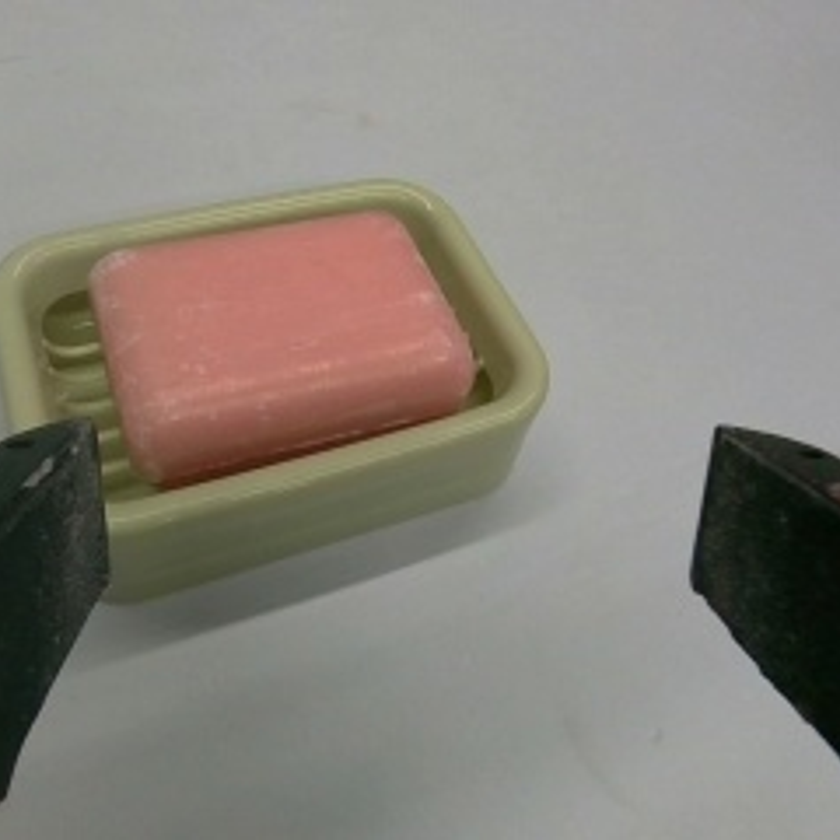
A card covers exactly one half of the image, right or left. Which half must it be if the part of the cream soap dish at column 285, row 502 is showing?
right
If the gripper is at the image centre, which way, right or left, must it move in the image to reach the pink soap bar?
left
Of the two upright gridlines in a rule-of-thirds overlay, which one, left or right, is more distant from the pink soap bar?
right
